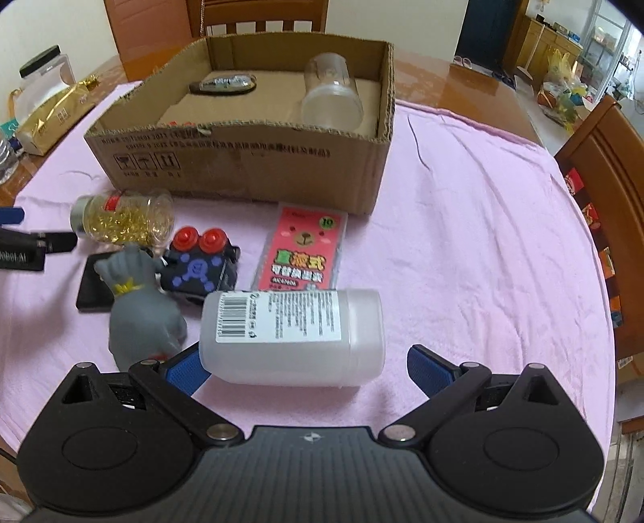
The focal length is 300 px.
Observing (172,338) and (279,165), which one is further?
(279,165)

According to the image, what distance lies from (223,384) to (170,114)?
30.0cm

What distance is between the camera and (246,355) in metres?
0.126

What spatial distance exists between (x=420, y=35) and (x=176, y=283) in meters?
2.103

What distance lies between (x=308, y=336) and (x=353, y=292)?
0.031m

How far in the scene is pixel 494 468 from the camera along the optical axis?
0.040m

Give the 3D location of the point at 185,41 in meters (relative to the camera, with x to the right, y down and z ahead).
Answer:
(-0.290, -0.533, 0.476)

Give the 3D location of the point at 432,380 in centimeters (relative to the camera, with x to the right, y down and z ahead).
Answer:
(4.7, 4.2, 10.7)

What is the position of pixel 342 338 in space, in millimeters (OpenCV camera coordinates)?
(13, 27, 125)

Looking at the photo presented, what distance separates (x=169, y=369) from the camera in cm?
9.4

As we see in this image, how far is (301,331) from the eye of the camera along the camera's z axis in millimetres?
126

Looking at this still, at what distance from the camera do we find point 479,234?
227 millimetres

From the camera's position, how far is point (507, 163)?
27.6 cm

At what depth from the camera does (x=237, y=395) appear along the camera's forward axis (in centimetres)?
16.9

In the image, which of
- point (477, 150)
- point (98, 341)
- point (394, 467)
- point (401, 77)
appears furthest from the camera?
point (401, 77)

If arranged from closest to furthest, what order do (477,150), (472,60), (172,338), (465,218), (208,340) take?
1. (208,340)
2. (172,338)
3. (465,218)
4. (477,150)
5. (472,60)

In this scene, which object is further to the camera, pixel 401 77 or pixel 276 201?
pixel 401 77

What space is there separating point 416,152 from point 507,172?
111 millimetres

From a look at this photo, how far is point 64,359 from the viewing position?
169 mm

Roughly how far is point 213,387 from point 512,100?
0.613m

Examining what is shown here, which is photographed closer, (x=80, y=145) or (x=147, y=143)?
(x=147, y=143)

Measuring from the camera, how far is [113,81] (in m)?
0.399

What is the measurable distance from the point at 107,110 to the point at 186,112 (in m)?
0.105
